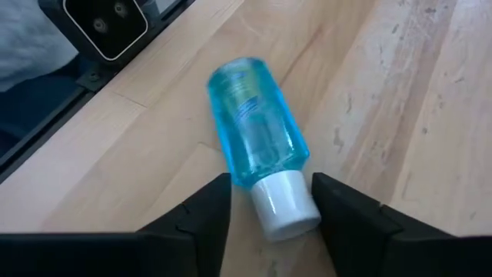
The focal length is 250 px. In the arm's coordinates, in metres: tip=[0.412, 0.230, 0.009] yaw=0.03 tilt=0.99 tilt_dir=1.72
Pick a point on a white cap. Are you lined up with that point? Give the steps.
White cap: pixel (284, 201)
Spot straight below the gripper: (271, 181)
Error right in the image ≈ 0.006 m
Error up in the image ≈ -0.014 m
Image right, in the arm's axes = (cos(yaw), sin(yaw)) = (cos(0.03), sin(0.03)) = (1.000, 0.030)
Image up, in the arm's axes = (-sin(yaw), cos(yaw)) = (-0.030, 1.000)
Move = error right × image right + error up × image up = 0.006 × (1.000, 0.030) + (-0.014) × (-0.030, 1.000) = (0.006, -0.014) m
Target = tip + move = (0.412, 0.230) + (0.006, -0.014) = (0.418, 0.216) m
Length of the move = √(0.006² + (-0.014)²) = 0.015 m
Lined up (within 0.02 m)? 0.015 < 0.02, so yes
